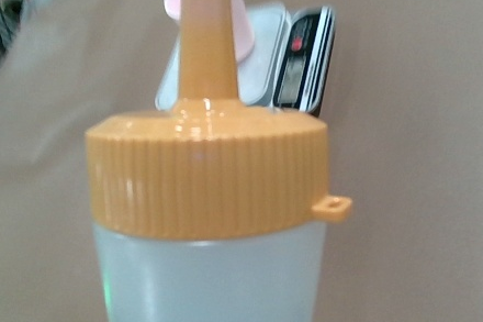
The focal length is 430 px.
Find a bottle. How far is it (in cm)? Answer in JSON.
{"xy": [213, 206], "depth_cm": 9.0}
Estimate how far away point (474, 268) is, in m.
0.316
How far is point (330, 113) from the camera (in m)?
0.434
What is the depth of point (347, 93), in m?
0.436
